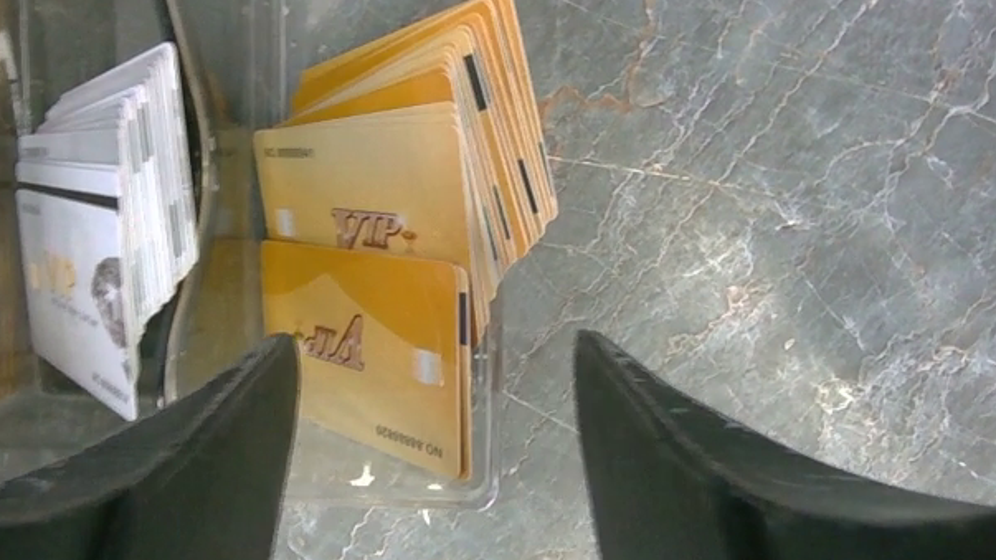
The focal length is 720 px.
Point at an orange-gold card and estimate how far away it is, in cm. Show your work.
Location: (370, 308)
Opposite edges: (366, 253), (366, 443)
Span in the image = 443 - 253 = 190 px
Real span: about 5.0 cm
Depth = focal length * real span / span in the image = 720 * 5.0 / 190 = 18.9 cm
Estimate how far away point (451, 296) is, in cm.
16.3
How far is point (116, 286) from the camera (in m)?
0.17
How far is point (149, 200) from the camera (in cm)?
17.0
